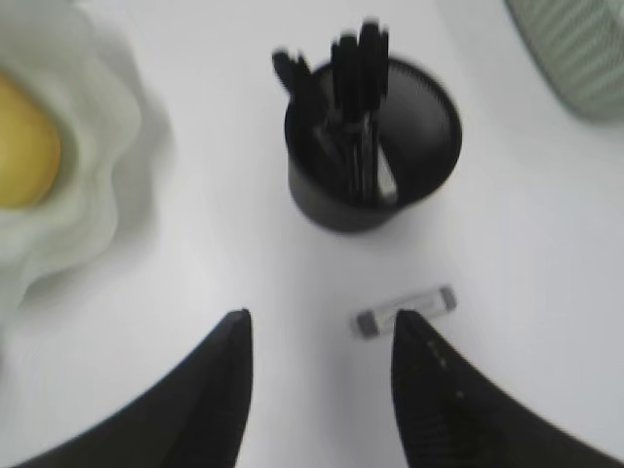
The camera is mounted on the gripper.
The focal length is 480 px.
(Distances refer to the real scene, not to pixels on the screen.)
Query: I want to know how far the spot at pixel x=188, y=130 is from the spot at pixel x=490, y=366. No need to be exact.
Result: 24 centimeters
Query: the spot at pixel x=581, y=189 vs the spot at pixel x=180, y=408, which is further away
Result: The spot at pixel x=581, y=189
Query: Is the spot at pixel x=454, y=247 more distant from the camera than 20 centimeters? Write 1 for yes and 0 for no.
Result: 1
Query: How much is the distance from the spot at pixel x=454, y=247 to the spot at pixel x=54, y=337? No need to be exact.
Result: 25 centimeters
